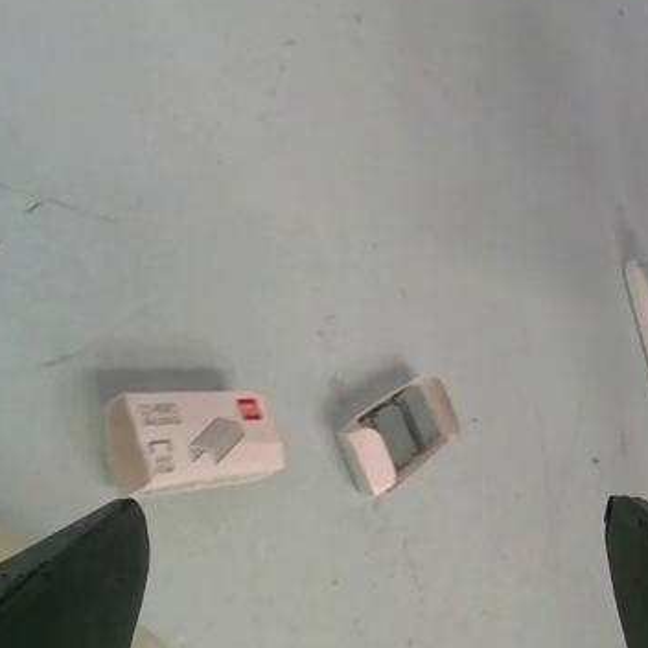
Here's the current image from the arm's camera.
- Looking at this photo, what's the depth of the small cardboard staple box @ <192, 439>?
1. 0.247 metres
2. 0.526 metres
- 1. 0.247 metres
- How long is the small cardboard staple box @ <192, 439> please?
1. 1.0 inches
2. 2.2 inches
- 2. 2.2 inches
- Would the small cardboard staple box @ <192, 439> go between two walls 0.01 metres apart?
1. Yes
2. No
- 2. No
